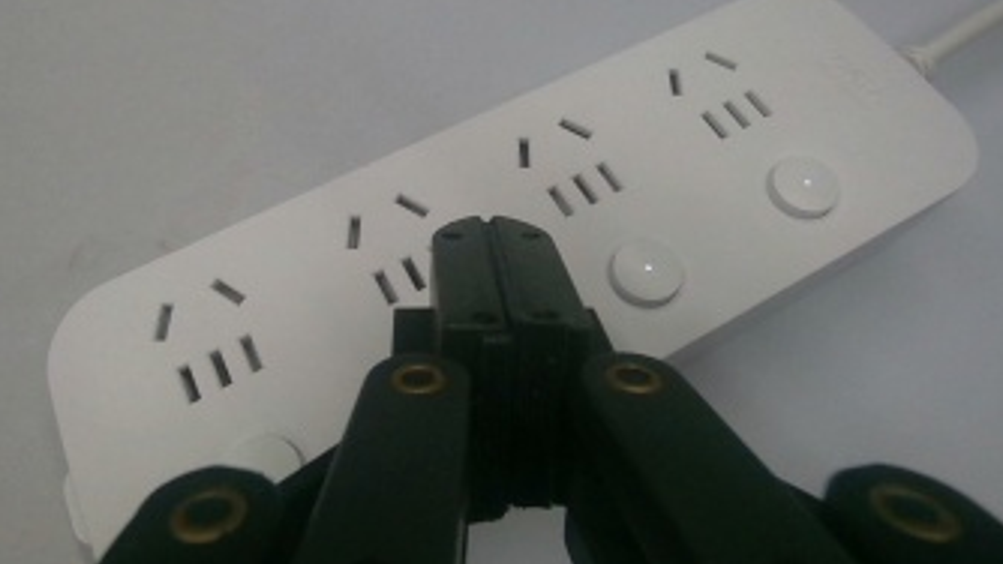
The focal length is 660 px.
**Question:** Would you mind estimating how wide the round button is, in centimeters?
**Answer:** 1.5 cm

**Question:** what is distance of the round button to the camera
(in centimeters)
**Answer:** 13.2 cm

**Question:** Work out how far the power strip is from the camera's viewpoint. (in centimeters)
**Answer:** 13.4 cm

